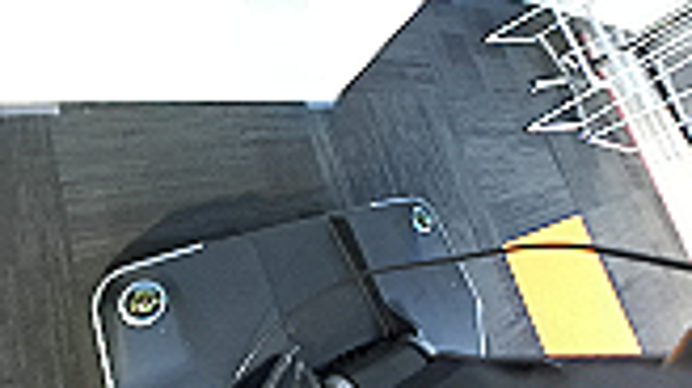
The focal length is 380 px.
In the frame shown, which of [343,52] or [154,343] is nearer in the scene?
[154,343]

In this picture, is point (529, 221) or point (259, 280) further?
point (529, 221)

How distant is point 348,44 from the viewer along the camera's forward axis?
3.112 ft

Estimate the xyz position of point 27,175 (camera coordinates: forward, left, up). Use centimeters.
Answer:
(69.8, 59.2, 3.5)

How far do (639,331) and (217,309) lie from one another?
6.291 feet

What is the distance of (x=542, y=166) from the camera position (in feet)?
5.64

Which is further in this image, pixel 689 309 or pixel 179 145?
pixel 689 309

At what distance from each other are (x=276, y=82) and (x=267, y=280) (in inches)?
22.84

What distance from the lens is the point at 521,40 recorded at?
202.7 cm

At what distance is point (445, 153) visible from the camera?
4.536ft

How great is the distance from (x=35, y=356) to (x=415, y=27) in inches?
62.13

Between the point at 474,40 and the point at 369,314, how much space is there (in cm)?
157.1

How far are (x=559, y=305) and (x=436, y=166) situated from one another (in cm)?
73.0

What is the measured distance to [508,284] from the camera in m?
1.36

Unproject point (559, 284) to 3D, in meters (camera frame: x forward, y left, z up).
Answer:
(1.482, -0.842, -0.359)

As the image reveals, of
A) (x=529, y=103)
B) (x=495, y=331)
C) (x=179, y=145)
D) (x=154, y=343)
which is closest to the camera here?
(x=154, y=343)

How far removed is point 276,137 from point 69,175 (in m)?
0.47

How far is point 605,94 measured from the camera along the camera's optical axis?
226.5 cm

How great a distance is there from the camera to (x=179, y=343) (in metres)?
0.49

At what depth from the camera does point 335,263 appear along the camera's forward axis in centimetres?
70.5

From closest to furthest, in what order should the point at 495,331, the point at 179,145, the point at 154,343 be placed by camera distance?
the point at 154,343 → the point at 179,145 → the point at 495,331

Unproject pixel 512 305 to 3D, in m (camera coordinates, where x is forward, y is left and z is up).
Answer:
(1.329, -0.591, -0.397)

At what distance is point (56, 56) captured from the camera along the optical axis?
2.335 feet
